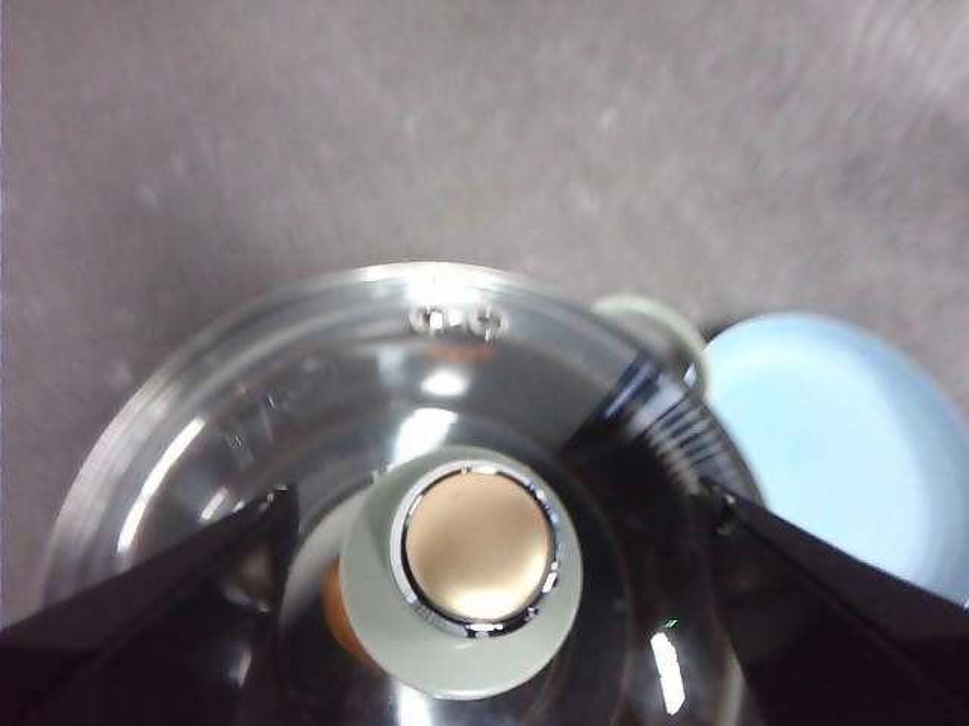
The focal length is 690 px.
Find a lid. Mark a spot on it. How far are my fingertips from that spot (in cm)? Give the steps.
Where the fingertips would meet: at (495, 502), depth ≈ 13.3 cm
Lid: at (476, 465), depth ≈ 18.8 cm
Ahead = object depth - fingertip depth = 18.8 - 13.3 = 5.5 cm
Right of the fingertips ≈ -0.5 cm
Down from the fingertips ≈ 0.1 cm
Total distance = √(ahead² + right² + down²) = √(5.5² + (-0.5)² + 0.1²) = 5.5 cm
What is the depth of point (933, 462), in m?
0.433
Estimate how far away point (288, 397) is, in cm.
27.1
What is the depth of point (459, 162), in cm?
48.9
